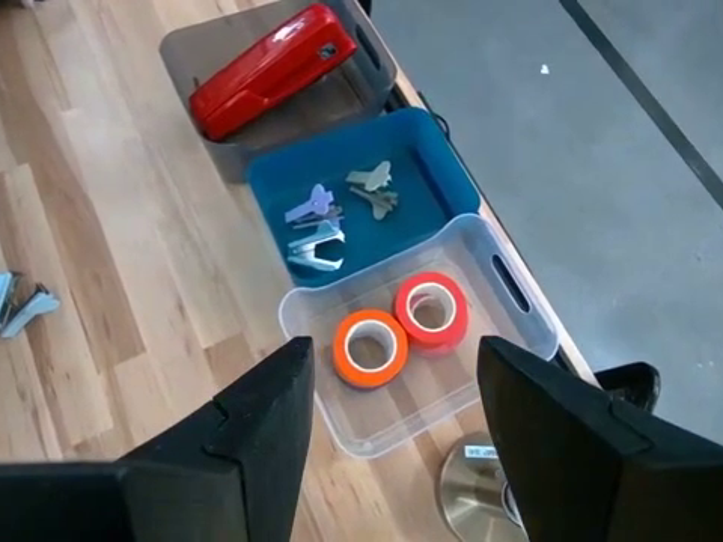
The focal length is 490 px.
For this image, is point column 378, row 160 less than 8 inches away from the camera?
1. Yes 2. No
2
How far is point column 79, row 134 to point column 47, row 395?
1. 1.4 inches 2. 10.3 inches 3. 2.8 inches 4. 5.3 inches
2
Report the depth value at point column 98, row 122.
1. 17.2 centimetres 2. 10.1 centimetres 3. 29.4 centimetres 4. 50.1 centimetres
4
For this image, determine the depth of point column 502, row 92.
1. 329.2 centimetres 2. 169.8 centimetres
2
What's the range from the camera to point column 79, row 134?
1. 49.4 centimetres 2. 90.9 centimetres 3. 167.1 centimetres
1
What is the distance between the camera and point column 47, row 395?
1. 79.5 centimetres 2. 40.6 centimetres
2
